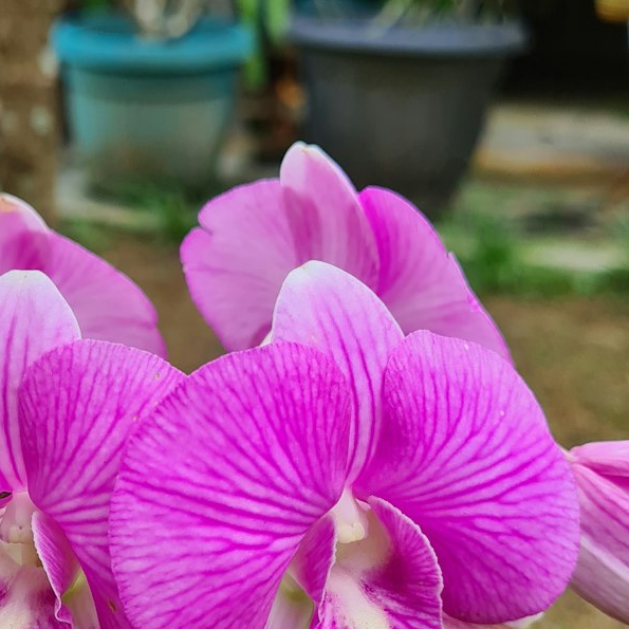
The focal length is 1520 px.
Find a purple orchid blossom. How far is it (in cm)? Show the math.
Location: (341, 509)
Endpoints: (116, 566), (560, 452)
Size in the image = √((560 - 116)² + (566 - 452)²) = 458 px
True size ≈ 6.1 cm
Depth = focal length × true size / size in the image = 1520 × 6.1 / 458 = 20.2 cm
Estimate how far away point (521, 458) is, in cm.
20.0
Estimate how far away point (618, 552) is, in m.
0.21
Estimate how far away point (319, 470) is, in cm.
20.1
